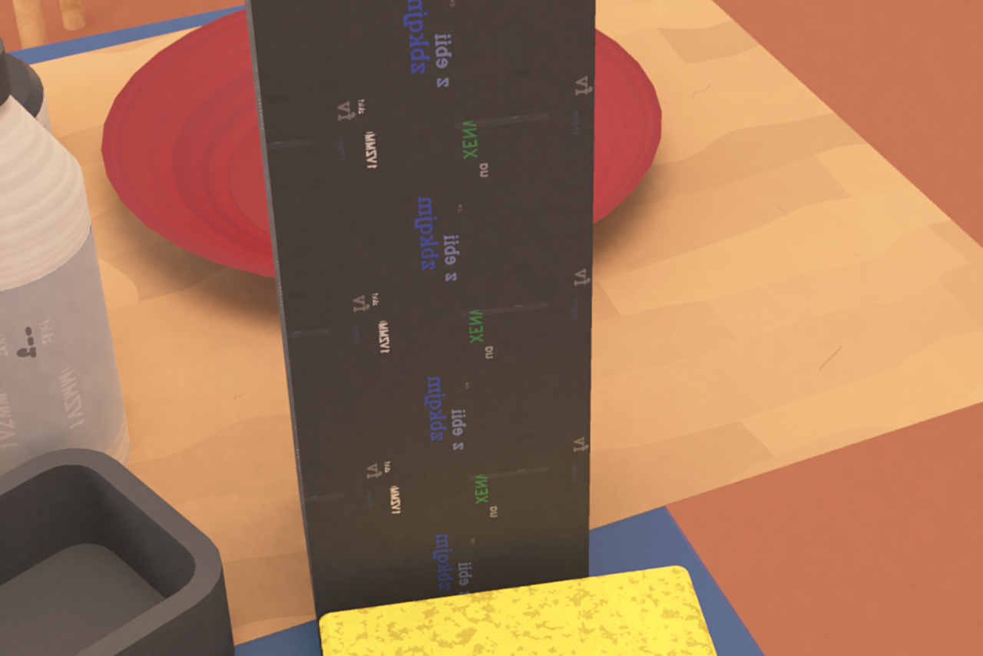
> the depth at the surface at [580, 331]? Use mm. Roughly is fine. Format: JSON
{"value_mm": 491}
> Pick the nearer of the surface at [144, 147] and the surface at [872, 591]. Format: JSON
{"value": "surface at [144, 147]"}
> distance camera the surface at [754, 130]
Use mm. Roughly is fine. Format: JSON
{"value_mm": 754}
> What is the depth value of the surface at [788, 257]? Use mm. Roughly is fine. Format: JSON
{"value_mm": 690}
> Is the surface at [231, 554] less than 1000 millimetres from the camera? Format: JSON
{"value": true}
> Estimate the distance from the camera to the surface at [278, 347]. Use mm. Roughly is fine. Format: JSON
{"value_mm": 657}
